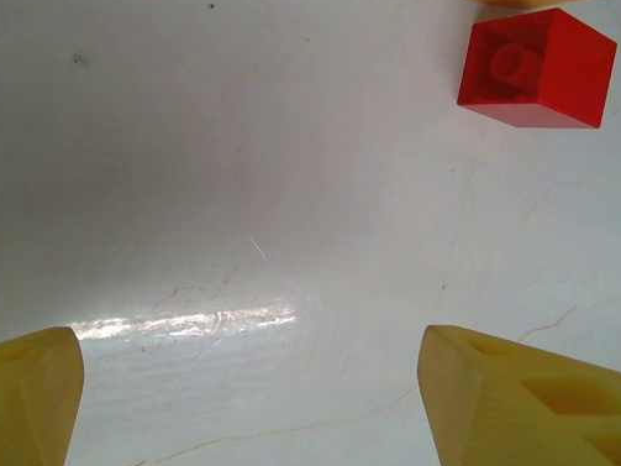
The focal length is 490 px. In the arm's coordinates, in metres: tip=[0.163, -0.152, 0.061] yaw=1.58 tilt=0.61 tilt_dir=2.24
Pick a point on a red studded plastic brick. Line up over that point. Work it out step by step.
Red studded plastic brick: at (538, 67)
Going straight down, the gripper lands at: (165, 283)
Offset right in the picture: about 0.119 m
Offset up in the picture: about 0.062 m
Picture right, in the arm's axes = (cos(yaw), sin(yaw)) = (cos(1.58), sin(1.58)) = (-0.009, 1.000)
Picture up, in the arm's axes = (-sin(yaw), cos(yaw)) = (-1.000, -0.009)
Move = offset right * picture right + offset up * picture up = 0.119 * (-0.009, 1.000) + 0.062 * (-1.000, -0.009) = (-0.063, 0.118) m
Target = tip + move = (0.163, -0.152) + (-0.063, 0.118) = (0.100, -0.034) m
Distance to move = sqrt((-0.063)^2 + 0.118^2) = 0.134 m
Already lined up (within 0.02 m)? 0.134 >= 0.02, so no
